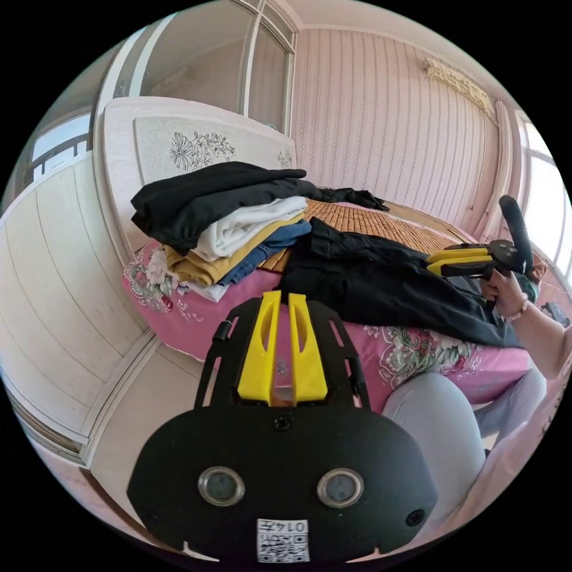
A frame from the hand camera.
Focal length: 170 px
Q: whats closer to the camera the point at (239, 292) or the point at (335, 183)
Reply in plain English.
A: I'd say the point at (239, 292).
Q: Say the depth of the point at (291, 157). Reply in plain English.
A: That's 191.7 cm.
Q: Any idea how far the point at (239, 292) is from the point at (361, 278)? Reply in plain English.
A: That's roughly 29.5 cm.
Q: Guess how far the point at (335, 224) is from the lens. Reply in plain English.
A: Somewhere near 79.8 cm.
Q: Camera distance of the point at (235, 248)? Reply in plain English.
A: 33.0 cm from the camera.
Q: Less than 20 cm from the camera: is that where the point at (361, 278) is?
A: no
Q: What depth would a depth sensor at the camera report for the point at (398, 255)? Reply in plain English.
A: The point at (398, 255) sits about 44.4 cm away.
